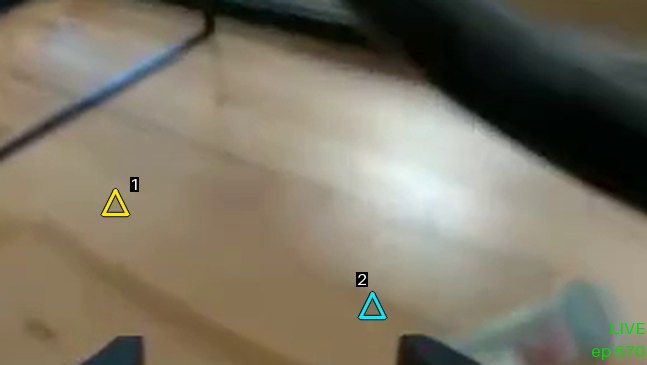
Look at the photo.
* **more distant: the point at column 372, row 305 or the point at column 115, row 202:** the point at column 115, row 202
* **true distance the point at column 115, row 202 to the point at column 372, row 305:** 151 millimeters
